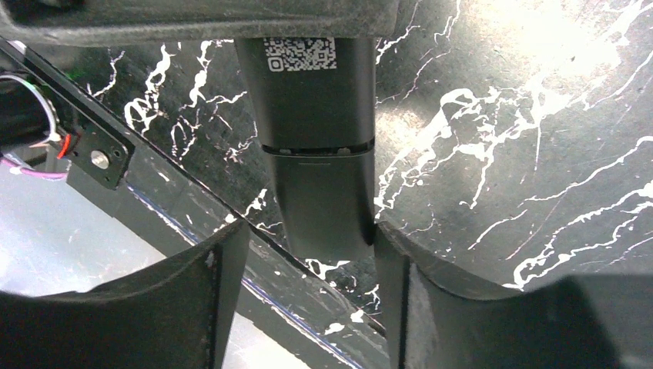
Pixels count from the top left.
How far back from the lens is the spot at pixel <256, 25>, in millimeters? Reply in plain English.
The spot at pixel <256, 25> lies at roughly 74 mm from the camera.
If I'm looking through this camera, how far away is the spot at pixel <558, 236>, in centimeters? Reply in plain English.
The camera is separated from the spot at pixel <558, 236> by 24.5 cm.
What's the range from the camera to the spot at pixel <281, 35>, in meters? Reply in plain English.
Along the camera's viewing axis, the spot at pixel <281, 35> is 0.077 m out.
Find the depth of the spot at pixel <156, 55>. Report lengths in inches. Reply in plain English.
From the viewpoint of this photo, the spot at pixel <156, 55> is 10.5 in away.
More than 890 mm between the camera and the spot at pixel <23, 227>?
no
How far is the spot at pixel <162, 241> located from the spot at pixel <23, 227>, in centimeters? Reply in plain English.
distance from the spot at pixel <162, 241> to the spot at pixel <23, 227> is roughly 24.0 cm
